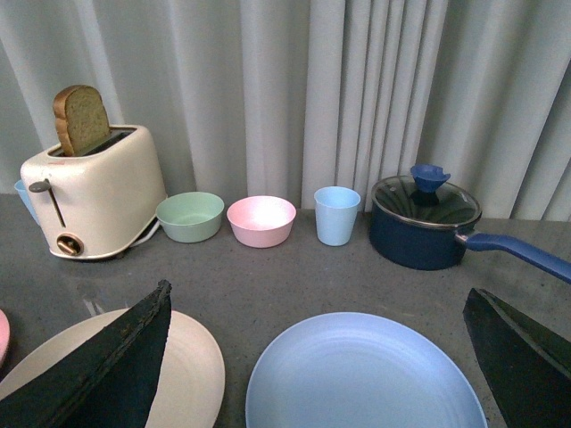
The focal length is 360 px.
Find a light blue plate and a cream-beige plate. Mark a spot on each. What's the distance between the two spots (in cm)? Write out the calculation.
Light blue plate: at (366, 374), depth ~ 38.4 cm
Cream-beige plate: at (192, 357), depth ~ 38.9 cm
Offset in the image plane ~ 19.1 cm
Depth offset = 38.9 - 38.4 = 0.5 cm
Distance = sqrt(offset in the image plane**2 + depth offset**2) = sqrt(19.1**2 + 0.5**2) = 19.1 cm
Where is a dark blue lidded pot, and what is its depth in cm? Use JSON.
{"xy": [424, 218], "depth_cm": 51.5}
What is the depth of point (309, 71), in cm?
58.6
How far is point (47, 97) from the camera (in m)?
0.632
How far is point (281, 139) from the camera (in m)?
0.649
